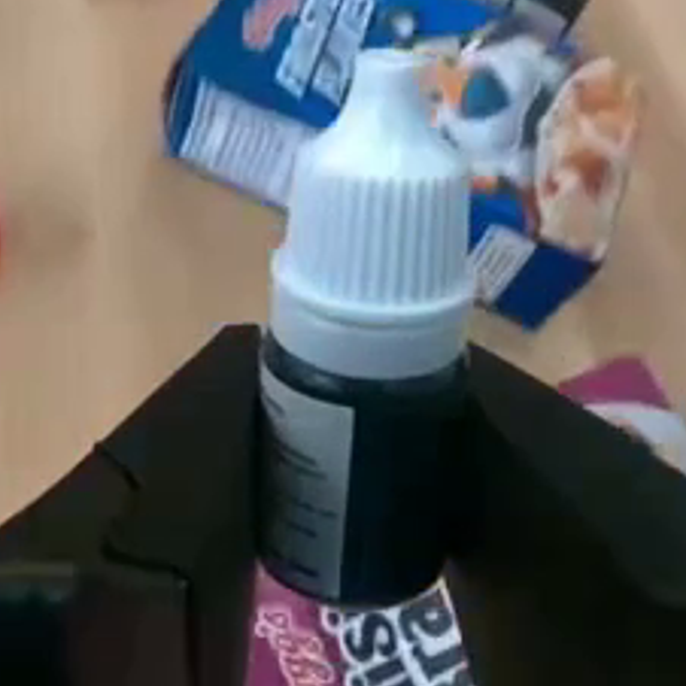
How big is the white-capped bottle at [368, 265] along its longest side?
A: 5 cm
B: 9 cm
A
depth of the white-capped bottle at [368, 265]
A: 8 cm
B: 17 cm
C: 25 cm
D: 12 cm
A
